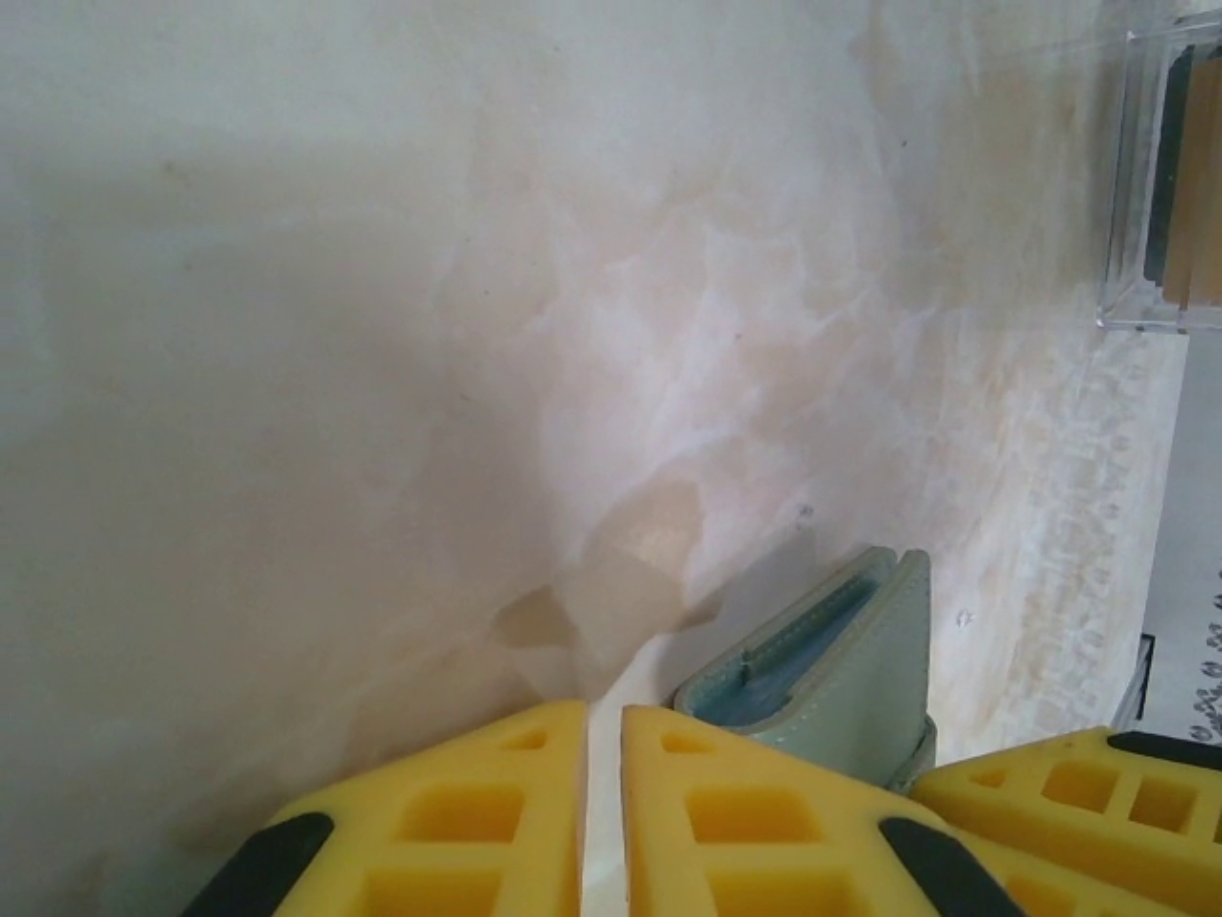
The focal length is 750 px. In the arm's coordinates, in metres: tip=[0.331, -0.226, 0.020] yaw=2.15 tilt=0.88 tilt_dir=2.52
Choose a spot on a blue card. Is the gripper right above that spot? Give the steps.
Blue card: at (793, 650)
Where the gripper would land: (566, 721)
Offset right in the image ≈ 0.049 m
Offset up in the image ≈ -0.005 m, ignoring height (the point only appears above the landing spot because of the viewpoint)
Image right, in the arm's axes = (cos(yaw), sin(yaw)) = (cos(2.15), sin(2.15)) = (-0.547, 0.837)
Image up, in the arm's axes = (-sin(yaw), cos(yaw)) = (-0.837, -0.547)
Move = offset right · image right + offset up · image up = 0.049 · (-0.547, 0.837) + (-0.005) · (-0.837, -0.547) = (-0.023, 0.044) m
New position = tip + move = (0.331, -0.226) + (-0.023, 0.044) = (0.308, -0.182) m
Distance to move = √((-0.023)² + 0.044²) = 0.050 m
Lined up (within 0.02 m)? 0.050 ≥ 0.02, so no
